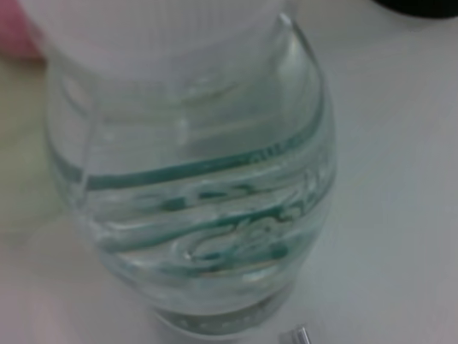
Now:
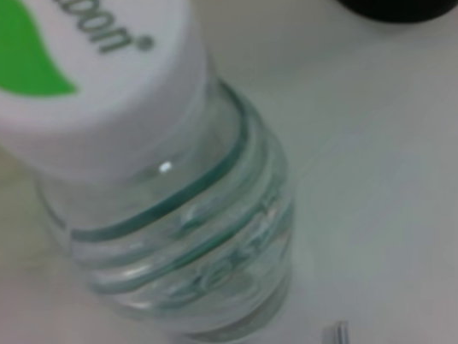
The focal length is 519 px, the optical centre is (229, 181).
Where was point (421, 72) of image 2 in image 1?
[442, 71]
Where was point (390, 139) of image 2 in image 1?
[406, 137]
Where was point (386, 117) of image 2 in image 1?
[403, 114]
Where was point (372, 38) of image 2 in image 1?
[392, 31]
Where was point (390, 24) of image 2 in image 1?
[412, 19]
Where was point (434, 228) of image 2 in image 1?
[446, 233]
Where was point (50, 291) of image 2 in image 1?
[24, 266]
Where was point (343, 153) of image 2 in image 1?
[354, 147]
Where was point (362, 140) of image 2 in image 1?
[376, 135]
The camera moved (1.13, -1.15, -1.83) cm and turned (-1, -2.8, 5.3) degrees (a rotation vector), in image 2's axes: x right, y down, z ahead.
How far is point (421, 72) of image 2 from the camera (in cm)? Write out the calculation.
In image 1: (442, 71)
Lens distortion: small
Without the rotation = (442, 71) rotated by (1, 2.8, -5.3) degrees = (461, 38)
Shift in x = 461 − 421 = 40 px
Pixels from centre = 461 − 229 = 232 px
Depth = (focal length × move right − pixels from centre × move ahead) / shift = (519 × 1.13 − 232 × (-1.83)) / 40 = (586.47 − (-424.56)) / 40 = 1011.03 / 40 = 25.3 cm
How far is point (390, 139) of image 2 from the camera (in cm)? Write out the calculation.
In image 1: (406, 137)
Lens distortion: small
Without the rotation = (406, 137) rotated by (1, 2.8, -5.3) degrees = (430, 109)
Shift in x = 430 − 390 = 40 px
Pixels from centre = 430 − 229 = 201 px
Depth = (focal length × move right − pixels from centre × move ahead) / shift = (519 × 1.13 − 201 × (-1.83)) / 40 = (586.47 − (-367.83)) / 40 = 954.3 / 40 = 23.9 cm
